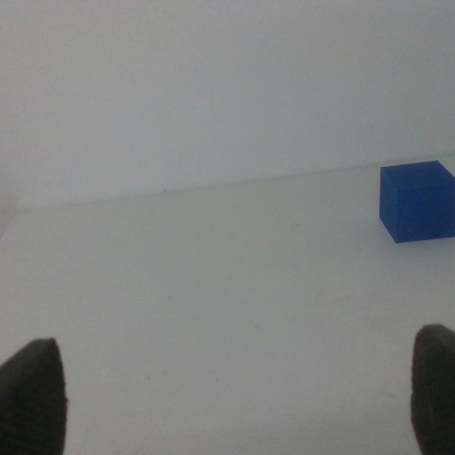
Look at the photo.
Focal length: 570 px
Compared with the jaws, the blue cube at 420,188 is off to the right.
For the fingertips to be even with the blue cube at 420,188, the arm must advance 35 cm.
